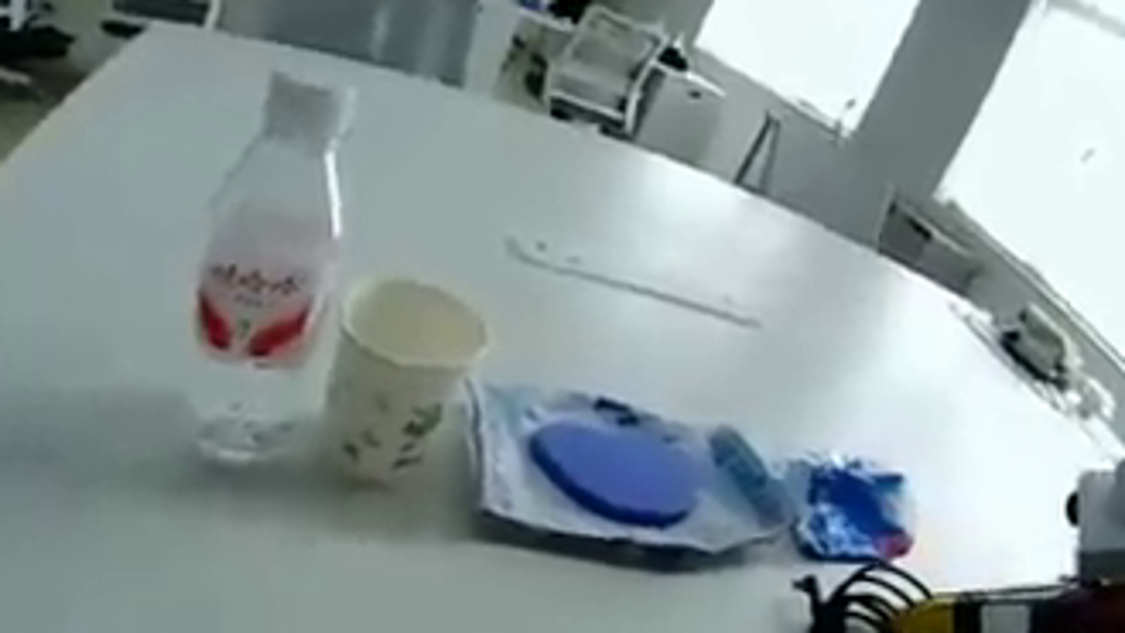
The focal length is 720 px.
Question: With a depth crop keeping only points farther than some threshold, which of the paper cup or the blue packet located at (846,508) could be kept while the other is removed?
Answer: the blue packet

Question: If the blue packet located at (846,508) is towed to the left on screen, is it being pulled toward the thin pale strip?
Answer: yes

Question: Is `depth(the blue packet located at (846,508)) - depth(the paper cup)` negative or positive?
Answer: positive

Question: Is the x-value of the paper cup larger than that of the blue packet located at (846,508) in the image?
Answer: no

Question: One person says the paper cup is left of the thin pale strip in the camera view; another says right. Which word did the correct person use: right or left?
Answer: left

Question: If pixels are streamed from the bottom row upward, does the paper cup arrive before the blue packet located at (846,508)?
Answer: no

